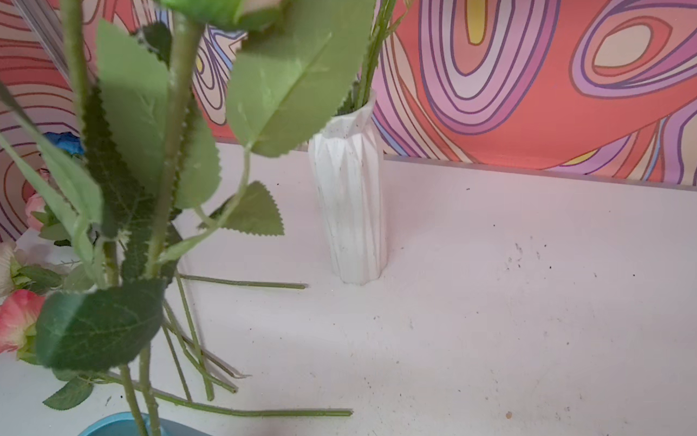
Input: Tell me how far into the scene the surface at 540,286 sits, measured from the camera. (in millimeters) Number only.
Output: 473
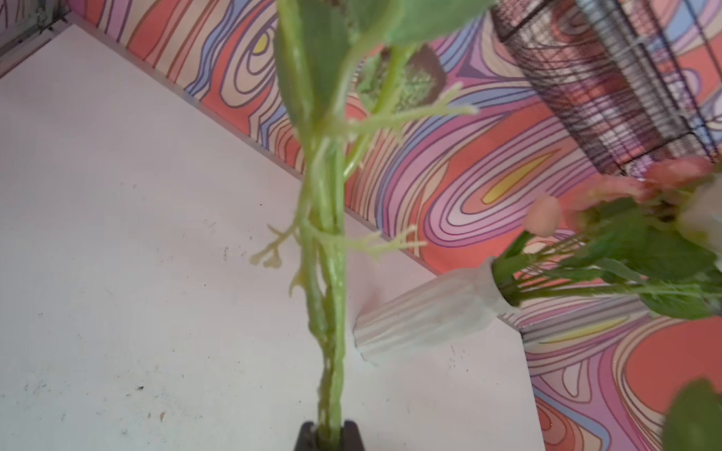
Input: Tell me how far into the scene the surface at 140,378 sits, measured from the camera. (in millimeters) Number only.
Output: 326
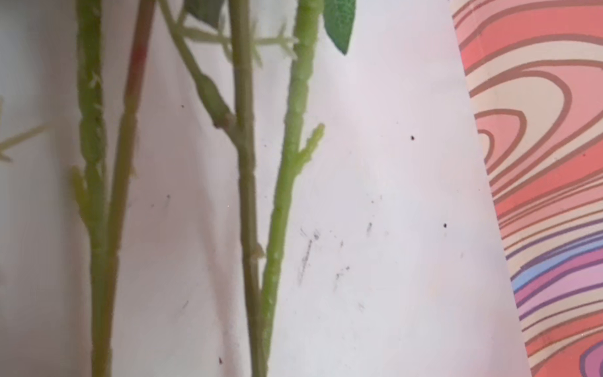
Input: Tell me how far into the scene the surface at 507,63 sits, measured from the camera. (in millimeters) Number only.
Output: 359
